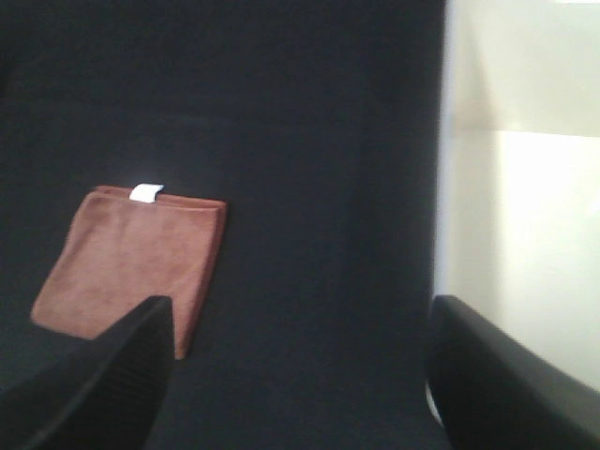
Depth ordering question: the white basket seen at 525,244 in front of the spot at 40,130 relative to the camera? yes
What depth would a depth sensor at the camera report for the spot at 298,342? 18 in
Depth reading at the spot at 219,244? 20 in
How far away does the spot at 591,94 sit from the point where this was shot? 18 in
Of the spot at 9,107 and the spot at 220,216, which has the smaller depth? the spot at 220,216
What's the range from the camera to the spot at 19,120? 25 in
